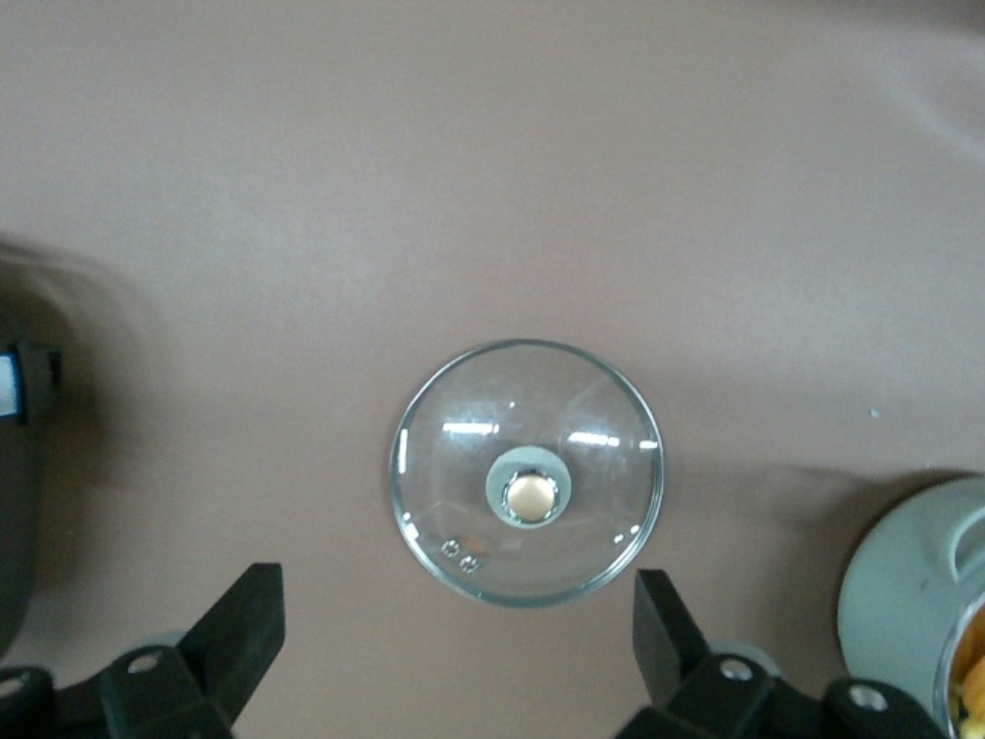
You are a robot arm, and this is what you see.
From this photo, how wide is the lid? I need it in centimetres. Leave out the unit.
24
